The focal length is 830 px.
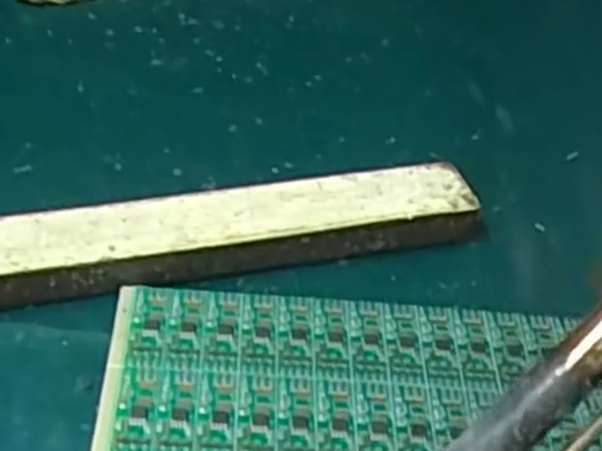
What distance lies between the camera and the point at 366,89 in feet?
1.318

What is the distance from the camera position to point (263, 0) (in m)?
0.450

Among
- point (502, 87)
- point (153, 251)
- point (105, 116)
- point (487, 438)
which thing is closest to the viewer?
point (487, 438)

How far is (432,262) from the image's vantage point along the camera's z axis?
0.321 m

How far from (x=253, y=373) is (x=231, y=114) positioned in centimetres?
14.9

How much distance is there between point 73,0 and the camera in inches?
16.74

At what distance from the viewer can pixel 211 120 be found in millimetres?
371

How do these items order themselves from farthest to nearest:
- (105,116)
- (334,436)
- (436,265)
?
(105,116)
(436,265)
(334,436)

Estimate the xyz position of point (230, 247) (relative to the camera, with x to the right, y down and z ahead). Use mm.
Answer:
(-25, 8, 291)

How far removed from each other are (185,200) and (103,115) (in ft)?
0.286

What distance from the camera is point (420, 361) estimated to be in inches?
10.85

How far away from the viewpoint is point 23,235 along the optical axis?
0.912ft

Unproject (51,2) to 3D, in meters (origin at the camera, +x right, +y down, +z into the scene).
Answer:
(-0.129, -0.116, 0.421)

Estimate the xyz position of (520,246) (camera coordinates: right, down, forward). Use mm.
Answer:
(87, 8, 333)

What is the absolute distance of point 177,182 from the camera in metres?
0.336

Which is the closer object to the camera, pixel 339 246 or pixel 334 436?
pixel 334 436

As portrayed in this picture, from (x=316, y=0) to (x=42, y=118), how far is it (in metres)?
0.177

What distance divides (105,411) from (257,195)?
9.9 cm

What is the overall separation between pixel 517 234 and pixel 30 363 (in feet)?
0.635

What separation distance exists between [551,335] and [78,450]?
0.529ft

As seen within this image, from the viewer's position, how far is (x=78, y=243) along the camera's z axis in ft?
0.915

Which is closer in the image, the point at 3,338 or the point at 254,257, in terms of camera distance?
the point at 3,338
